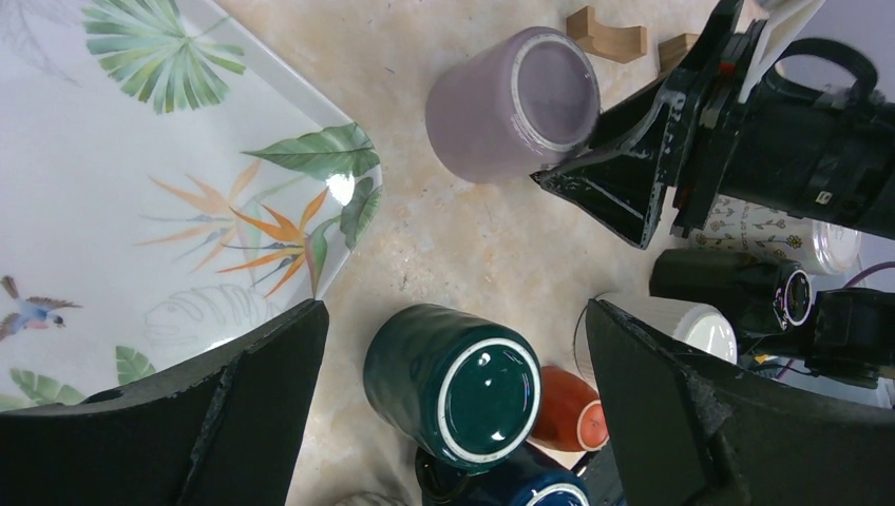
Suppose two copies of the tray at (x=106, y=211) slid sideways at the same speed in opposite directions. Which way, right or left, is the one that exits the photo last going? right
Which side should I shove the tray at (x=106, y=211) from, left or right, so it slides out of the frame across the closer side edge? right
